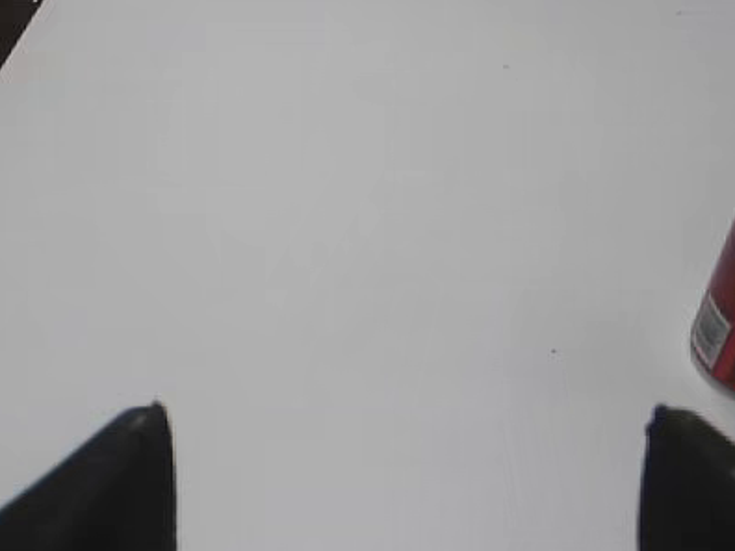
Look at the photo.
closer one? the spot at pixel (468, 362) / the spot at pixel (245, 41)
The spot at pixel (468, 362).
What depth would a depth sensor at the camera report for the spot at pixel (483, 56)? Answer in mm.
Roughly 547 mm.
What distance separates the spot at pixel (509, 69) from the camera? Answer in mm.
Roughly 540 mm.
Which is farther out, the spot at pixel (680, 82) or the spot at pixel (346, 381)?
The spot at pixel (680, 82).
Along the viewing direction, how far away is the spot at pixel (114, 186)? Answer in mm.
Roughly 472 mm.
The spot at pixel (468, 362) from the spot at pixel (346, 381), distance? Answer in mm.
Roughly 55 mm.
